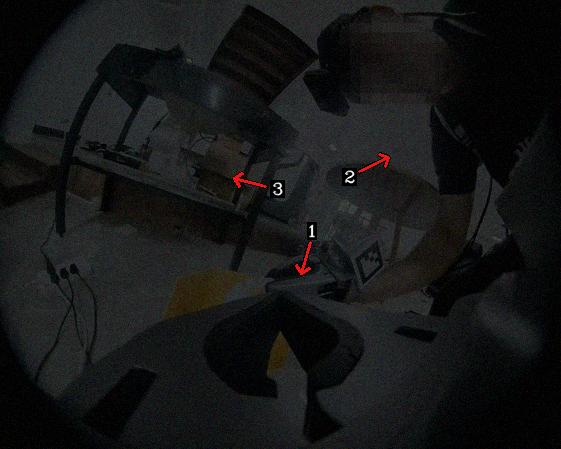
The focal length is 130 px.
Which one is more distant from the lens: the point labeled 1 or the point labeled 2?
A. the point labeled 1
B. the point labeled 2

B.

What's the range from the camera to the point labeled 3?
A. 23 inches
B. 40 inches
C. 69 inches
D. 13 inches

B.

